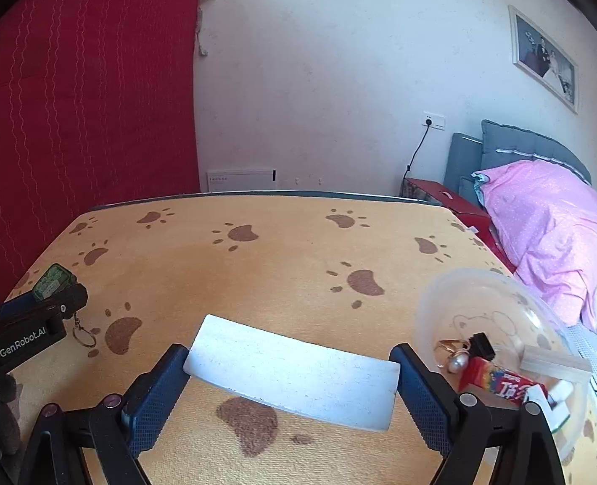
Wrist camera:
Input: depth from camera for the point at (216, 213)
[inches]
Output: 15.2 inches.
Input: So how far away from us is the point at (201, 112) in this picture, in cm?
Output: Estimated at 127.6 centimeters.
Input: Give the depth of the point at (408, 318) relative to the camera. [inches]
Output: It's about 8.9 inches away.
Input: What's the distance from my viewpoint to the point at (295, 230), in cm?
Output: Depth: 34.7 centimeters.
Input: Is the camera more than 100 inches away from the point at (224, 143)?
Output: no
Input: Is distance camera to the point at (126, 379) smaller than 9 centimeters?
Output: no
